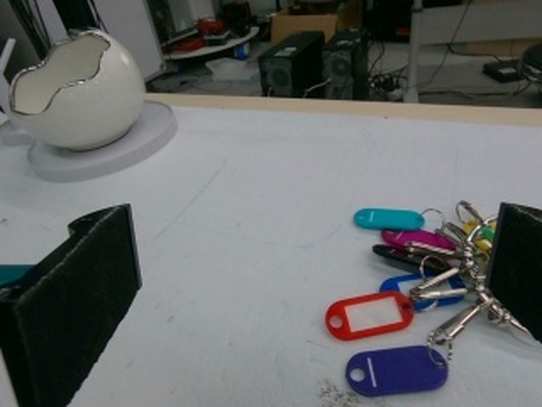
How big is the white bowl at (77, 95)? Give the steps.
Physical size ≈ 12.1 cm
Edge pixels: (33, 133), (131, 57)
Size in pixels = √((131 - 33)² + (133 - 57)²) = 124 px
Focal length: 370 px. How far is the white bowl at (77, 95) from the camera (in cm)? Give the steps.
Depth = focal length × physical size / size in pixels = 370 × 12.1 / 124 = 36.1 cm
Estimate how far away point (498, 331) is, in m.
0.186
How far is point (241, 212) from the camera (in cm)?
29.2
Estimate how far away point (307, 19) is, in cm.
226.5
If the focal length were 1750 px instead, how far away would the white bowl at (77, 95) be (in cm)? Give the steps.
Depth = focal length × physical size / size in pixels = 1750 × 12.1 / 124 = 170.8 cm
